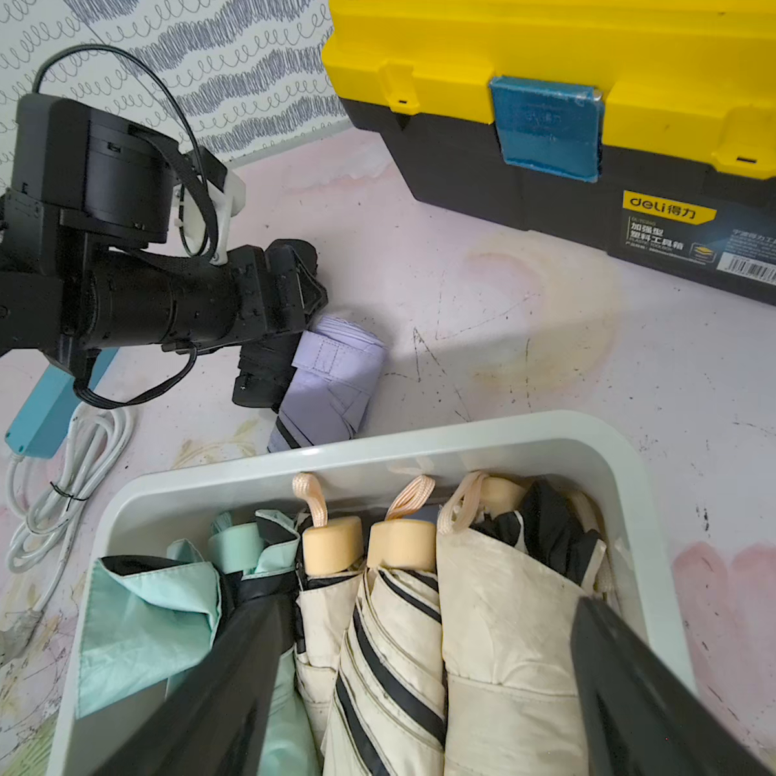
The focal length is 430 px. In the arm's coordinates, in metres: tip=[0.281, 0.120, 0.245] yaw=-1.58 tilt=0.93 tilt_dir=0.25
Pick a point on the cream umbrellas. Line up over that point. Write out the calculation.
Cream umbrellas: pixel (506, 604)
Where the gripper would land: (503, 610)
Error right in the picture ≈ 0.001 m
Error up in the picture ≈ 0.002 m
Picture right, in the arm's axes = (cos(yaw), sin(yaw)) = (cos(-1.58), sin(-1.58)) = (-0.009, -1.000)
Picture up, in the arm's axes = (-sin(yaw), cos(yaw)) = (1.000, -0.009)
Move = error right × picture right + error up × picture up = 0.001 × (-0.009, -1.000) + 0.002 × (1.000, -0.009) = (0.002, -0.001) m
Target = tip + move = (0.281, 0.120) + (0.002, -0.001) = (0.283, 0.119) m
Length of the move = √(0.002² + (-0.001)²) = 0.002 m
Lined up to begin with (within 0.02 m)? 0.002 < 0.02, so yes
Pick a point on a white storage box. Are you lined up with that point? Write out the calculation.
White storage box: pixel (410, 449)
Where the gripper would land: (503, 610)
Error right in the picture ≈ -0.036 m
Error up in the picture ≈ 0.063 m
Picture right, in the arm's axes = (cos(yaw), sin(yaw)) = (cos(-1.58), sin(-1.58)) = (-0.009, -1.000)
Picture up, in the arm's axes = (-sin(yaw), cos(yaw)) = (1.000, -0.009)
Move = error right × picture right + error up × picture up = -0.036 × (-0.009, -1.000) + 0.063 × (1.000, -0.009) = (0.063, 0.035) m
Target = tip + move = (0.281, 0.120) + (0.063, 0.035) = (0.344, 0.155) m
Length of the move = √(0.063² + 0.035²) = 0.072 m
Lined up (within 0.02 m)? 0.072 ≥ 0.02, so no
